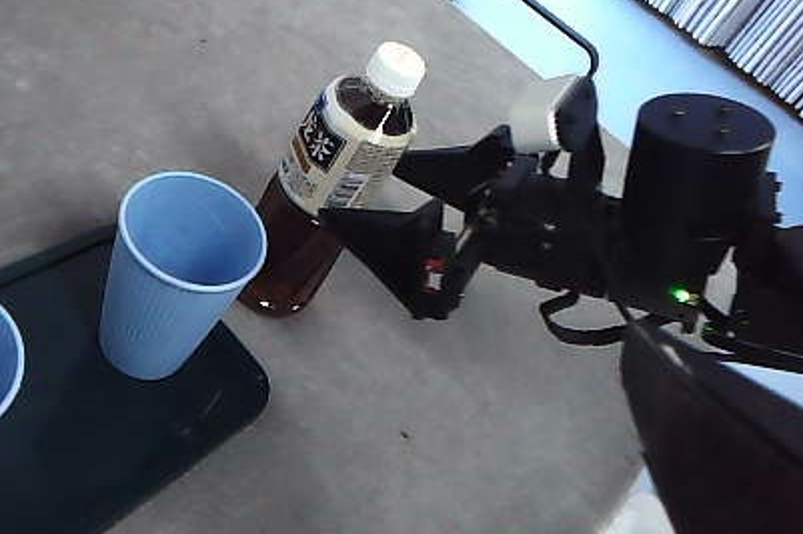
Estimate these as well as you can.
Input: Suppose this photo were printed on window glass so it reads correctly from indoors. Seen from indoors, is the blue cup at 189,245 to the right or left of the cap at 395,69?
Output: Left.
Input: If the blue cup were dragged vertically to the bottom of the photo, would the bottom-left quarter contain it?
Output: Yes.
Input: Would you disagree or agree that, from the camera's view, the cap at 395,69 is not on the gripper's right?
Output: Disagree.
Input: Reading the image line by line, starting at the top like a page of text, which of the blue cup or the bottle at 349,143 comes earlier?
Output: The bottle.
